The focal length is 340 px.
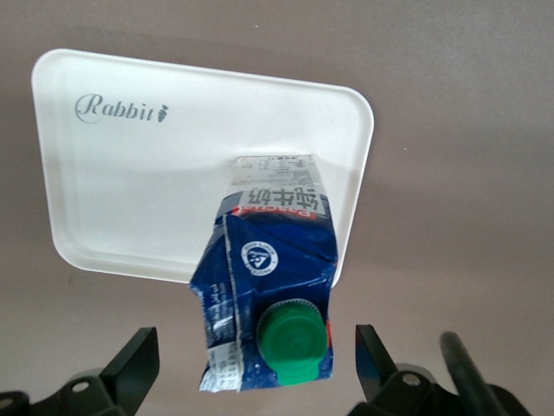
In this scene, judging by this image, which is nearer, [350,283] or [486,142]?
[486,142]

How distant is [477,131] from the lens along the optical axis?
30.7cm

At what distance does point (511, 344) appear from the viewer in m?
0.398

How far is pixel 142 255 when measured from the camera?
359 mm

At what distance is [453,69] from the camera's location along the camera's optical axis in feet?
0.947

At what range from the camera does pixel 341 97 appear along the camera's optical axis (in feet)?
0.967

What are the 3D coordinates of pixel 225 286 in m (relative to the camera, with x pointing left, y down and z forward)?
(0.024, 0.034, 0.148)

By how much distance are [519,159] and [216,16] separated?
1.002 feet

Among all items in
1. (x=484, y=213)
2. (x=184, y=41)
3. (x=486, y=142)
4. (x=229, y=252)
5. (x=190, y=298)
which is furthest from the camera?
(x=190, y=298)

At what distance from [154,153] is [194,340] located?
0.230 metres

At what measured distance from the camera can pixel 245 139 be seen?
309mm

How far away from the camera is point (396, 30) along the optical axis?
27.9 centimetres

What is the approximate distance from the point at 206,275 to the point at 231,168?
18.3 centimetres

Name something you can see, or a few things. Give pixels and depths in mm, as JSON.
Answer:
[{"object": "tray", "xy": [130, 173], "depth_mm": 325}]

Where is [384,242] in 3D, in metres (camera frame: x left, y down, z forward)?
(-0.111, 0.034, 0.351)

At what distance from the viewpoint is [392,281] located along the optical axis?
36.9 centimetres

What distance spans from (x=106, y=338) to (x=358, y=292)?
309 millimetres

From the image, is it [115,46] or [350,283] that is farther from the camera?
[350,283]
